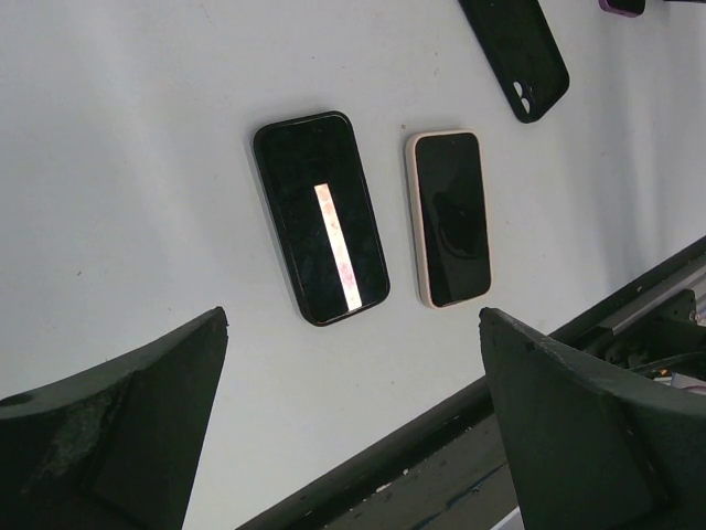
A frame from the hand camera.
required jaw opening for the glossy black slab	3.0 inches.
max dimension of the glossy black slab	5.9 inches.
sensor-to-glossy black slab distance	12.4 inches.
